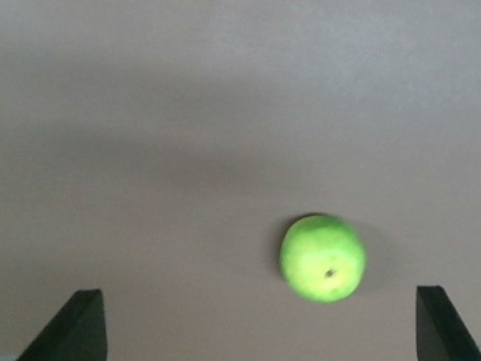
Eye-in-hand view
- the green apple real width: 8.0 cm
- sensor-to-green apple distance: 46.9 cm
